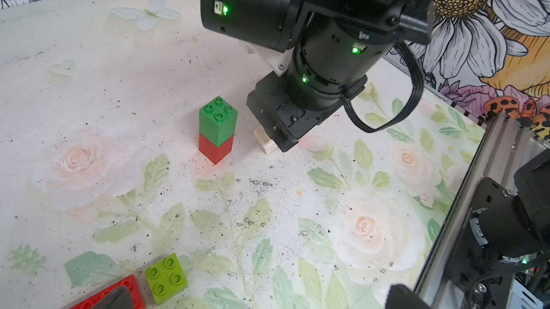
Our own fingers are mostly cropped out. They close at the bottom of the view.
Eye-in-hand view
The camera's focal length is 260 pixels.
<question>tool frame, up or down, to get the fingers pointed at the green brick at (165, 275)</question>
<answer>down</answer>
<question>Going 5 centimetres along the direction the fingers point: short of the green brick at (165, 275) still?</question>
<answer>yes</answer>
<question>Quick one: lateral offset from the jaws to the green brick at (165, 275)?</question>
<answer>left by 9.1 centimetres</answer>
